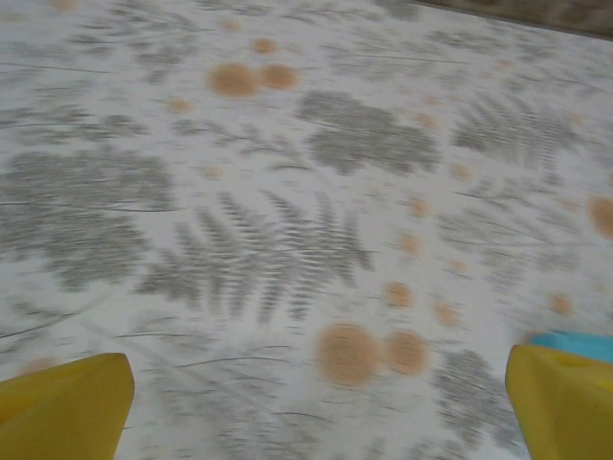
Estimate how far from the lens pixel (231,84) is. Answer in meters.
0.316 metres or so.
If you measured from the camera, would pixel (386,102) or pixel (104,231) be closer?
Looks like pixel (104,231).
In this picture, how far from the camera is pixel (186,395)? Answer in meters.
Roughly 0.211 metres.
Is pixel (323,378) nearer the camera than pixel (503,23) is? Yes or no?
Yes
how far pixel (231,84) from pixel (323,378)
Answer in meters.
approx 0.243 metres
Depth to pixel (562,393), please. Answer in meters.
The depth is 0.074 metres.
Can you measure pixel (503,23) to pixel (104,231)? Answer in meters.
It's about 0.494 metres.
